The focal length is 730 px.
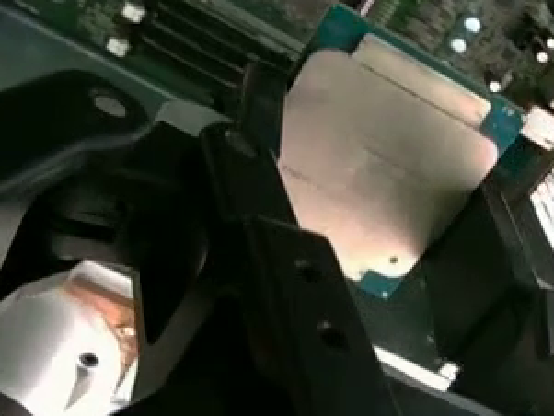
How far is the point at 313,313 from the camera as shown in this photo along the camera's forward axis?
0.080 metres

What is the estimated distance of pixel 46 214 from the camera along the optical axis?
101 mm

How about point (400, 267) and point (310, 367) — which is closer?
point (310, 367)

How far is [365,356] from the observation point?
7.8cm

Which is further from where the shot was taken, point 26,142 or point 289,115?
point 289,115

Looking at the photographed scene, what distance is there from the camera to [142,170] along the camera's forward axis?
0.341 ft

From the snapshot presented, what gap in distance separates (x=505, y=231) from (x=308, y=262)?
6.1 centimetres

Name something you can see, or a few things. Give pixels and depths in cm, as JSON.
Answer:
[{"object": "cpu", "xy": [394, 146], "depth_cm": 14.0}]

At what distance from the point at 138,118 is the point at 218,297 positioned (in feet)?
0.103

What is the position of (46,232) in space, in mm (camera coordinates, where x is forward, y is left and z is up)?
(101, 31, -3)

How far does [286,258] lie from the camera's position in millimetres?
86

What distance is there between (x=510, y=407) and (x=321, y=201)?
5.9 cm

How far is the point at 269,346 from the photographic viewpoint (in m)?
0.076

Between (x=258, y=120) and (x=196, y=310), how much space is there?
0.045 meters

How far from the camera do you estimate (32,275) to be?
101 mm

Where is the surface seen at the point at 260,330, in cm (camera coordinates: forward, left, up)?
(7.9, 0.2, -1.3)

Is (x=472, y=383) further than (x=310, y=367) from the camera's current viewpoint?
Yes

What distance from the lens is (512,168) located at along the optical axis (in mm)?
401
